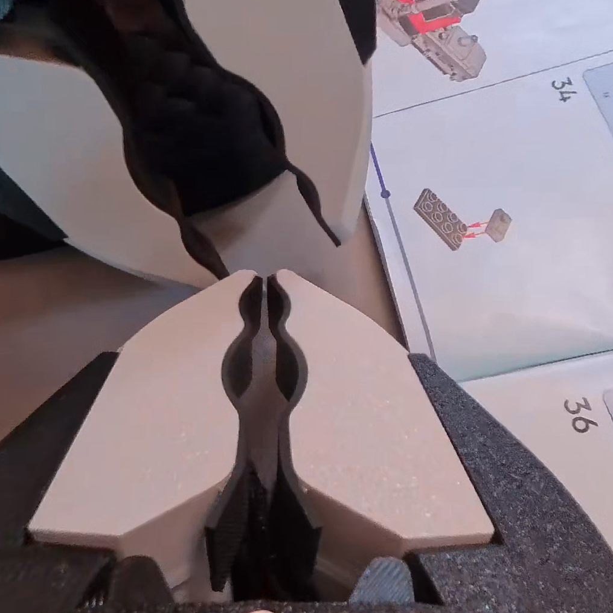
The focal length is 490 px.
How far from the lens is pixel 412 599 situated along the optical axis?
0.059m

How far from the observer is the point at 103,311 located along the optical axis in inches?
6.85

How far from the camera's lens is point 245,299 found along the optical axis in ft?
0.375

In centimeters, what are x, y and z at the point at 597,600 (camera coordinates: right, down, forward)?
(3.4, 3.5, 6.1)

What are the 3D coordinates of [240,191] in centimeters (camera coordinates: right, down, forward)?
(-2.5, -4.2, 17.6)

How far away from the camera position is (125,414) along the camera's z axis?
0.079 m

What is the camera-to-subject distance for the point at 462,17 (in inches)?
7.46

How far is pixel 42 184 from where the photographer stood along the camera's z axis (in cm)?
9.8

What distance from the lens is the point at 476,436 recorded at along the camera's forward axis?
8.1cm

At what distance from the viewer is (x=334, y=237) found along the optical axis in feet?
0.469

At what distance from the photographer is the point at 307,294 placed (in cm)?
11.4
